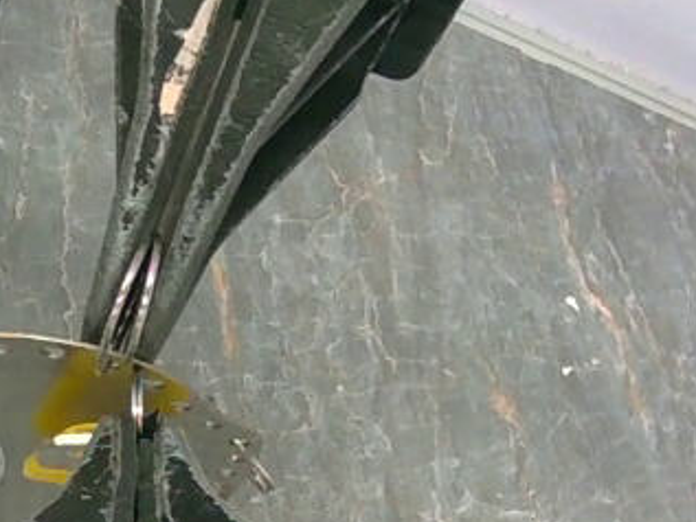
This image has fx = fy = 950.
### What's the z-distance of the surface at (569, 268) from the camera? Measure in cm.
63.1 cm

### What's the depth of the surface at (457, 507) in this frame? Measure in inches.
20.2 in

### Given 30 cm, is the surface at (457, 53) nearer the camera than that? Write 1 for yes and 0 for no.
0

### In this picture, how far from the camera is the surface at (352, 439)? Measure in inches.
19.6 in

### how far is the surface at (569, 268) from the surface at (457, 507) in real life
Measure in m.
0.187 m

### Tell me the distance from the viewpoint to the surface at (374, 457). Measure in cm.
50.0 cm

